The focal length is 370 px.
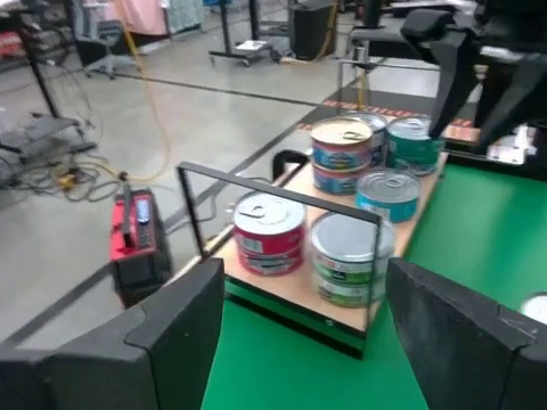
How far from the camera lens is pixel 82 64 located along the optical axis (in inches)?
183.03

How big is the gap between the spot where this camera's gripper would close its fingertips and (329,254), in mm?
242

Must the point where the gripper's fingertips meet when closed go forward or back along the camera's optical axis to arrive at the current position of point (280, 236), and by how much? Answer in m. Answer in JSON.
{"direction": "forward", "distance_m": 0.273}

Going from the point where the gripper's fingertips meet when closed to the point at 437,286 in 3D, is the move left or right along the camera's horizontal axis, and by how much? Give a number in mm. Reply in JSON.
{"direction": "right", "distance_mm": 27}

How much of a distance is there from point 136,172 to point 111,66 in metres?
2.661

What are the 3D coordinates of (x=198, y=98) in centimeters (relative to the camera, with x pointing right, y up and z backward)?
(-73.1, 104.2, -361.9)

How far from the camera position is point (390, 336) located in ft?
1.286

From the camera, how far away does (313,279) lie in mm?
387

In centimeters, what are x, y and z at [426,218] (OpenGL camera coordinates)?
(22.9, -2.0, -55.2)

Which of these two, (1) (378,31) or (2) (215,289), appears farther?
(1) (378,31)

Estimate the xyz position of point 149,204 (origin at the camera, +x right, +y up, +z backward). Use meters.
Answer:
(-0.484, 0.002, -1.443)

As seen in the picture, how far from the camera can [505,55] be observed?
0.291 metres

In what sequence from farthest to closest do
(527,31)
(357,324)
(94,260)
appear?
(94,260) → (357,324) → (527,31)

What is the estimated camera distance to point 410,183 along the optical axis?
0.492m

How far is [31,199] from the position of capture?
2.310m

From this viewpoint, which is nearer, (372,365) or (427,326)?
(427,326)

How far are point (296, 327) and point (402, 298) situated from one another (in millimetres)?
334

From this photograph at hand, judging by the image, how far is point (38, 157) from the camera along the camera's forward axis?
9.151 feet

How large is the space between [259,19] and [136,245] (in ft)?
14.337

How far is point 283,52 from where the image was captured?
442.8 cm

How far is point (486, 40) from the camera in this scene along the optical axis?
0.987ft

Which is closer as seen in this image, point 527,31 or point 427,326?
point 427,326

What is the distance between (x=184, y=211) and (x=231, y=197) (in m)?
0.287

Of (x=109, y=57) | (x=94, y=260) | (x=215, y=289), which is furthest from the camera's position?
(x=109, y=57)

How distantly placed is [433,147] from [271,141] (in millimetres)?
2251

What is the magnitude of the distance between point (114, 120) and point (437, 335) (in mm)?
3623

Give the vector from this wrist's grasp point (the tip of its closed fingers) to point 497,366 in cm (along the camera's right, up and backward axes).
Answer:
(2.8, -0.7, 4.8)
